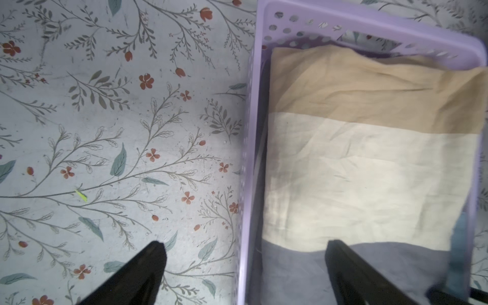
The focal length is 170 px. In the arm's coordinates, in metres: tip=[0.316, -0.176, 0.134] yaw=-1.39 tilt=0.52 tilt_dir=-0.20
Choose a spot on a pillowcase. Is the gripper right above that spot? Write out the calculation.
Pillowcase: at (369, 171)
Going straight down, the gripper lands at: (223, 195)
Offset right in the picture ~ 0.114 m
Offset up in the picture ~ 0.035 m
Picture right, in the arm's axes = (cos(yaw), sin(yaw)) = (cos(-1.39), sin(-1.39)) = (0.180, -0.984)
Picture up, in the arm's axes = (-sin(yaw), cos(yaw)) = (0.984, 0.180)
Move = offset right * picture right + offset up * picture up = 0.114 * (0.180, -0.984) + 0.035 * (0.984, 0.180) = (0.055, -0.106) m
Goal = tip + move = (0.316, -0.176) + (0.055, -0.106) = (0.371, -0.282) m
Distance to move = sqrt(0.055**2 + (-0.106)**2) = 0.119 m
Lined up (within 0.02 m)? 0.119 >= 0.02, so no
